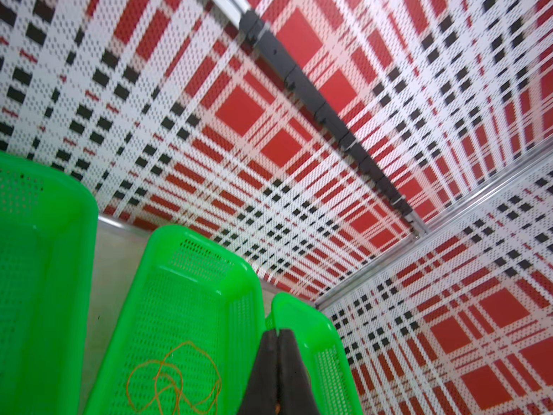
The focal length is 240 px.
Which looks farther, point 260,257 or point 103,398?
point 260,257

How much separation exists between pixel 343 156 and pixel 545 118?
531mm

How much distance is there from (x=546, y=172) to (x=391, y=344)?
0.62 meters

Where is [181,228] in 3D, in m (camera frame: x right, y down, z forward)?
(-0.199, 0.040, 0.502)

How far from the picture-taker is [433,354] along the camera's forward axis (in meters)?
0.66

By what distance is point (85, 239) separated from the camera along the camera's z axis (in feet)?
1.15

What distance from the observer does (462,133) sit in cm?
57.6

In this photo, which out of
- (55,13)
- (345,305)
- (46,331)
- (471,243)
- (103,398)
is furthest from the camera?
(345,305)

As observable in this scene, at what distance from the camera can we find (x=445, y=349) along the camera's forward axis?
645 mm

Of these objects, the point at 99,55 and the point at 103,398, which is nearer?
the point at 103,398

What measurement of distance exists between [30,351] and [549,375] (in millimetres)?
932

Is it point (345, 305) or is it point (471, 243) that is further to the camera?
point (345, 305)

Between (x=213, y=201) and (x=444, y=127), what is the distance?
0.56 metres

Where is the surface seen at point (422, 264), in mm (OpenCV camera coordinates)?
(468, 172, 773)

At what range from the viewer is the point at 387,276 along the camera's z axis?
83.3cm

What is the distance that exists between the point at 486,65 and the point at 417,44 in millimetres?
175

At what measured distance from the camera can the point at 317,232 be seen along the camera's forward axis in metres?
0.72

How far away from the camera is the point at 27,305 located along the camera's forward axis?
329mm

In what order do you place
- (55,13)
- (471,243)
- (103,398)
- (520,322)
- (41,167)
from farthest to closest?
(471,243) > (520,322) > (41,167) > (55,13) > (103,398)

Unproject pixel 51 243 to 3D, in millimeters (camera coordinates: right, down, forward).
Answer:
(-371, 55, 393)

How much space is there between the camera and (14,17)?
0.32m

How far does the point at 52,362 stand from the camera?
0.876ft

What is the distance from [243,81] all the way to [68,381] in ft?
1.45
